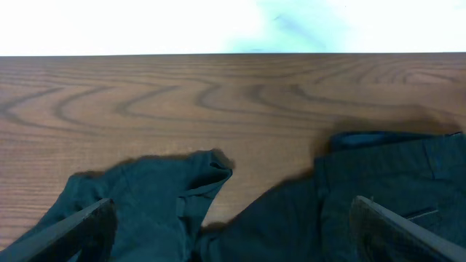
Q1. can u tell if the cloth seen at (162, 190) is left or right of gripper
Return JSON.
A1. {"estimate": "left"}

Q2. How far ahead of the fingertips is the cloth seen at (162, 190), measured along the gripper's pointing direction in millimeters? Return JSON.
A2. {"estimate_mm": 219}

